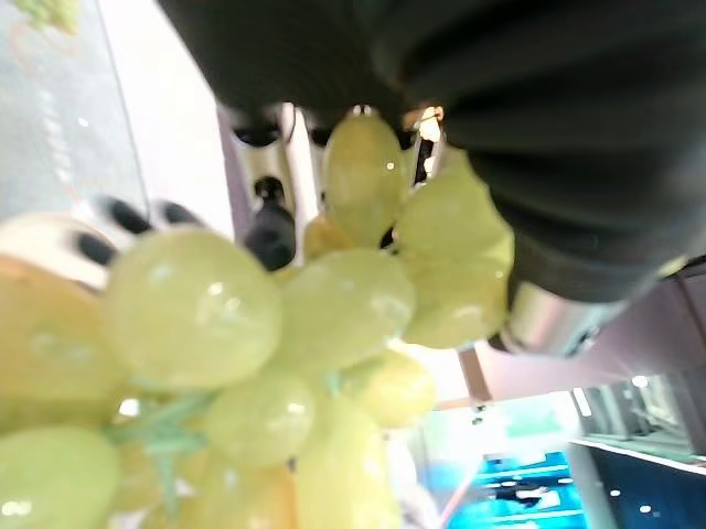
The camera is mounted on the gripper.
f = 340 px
Along the optical axis, the spot at column 316, row 155 is offset behind the spot at column 352, row 509 by 4.1 centimeters.
Along the optical axis, the spot at column 416, row 127 is offset behind the spot at column 265, row 507 by 2.1 centimeters.
The distance from the spot at column 316, row 155 to the spot at column 331, row 470 is 9.0 centimeters.
By my estimate, the spot at column 256, row 467 is 7.9 centimeters from the camera.
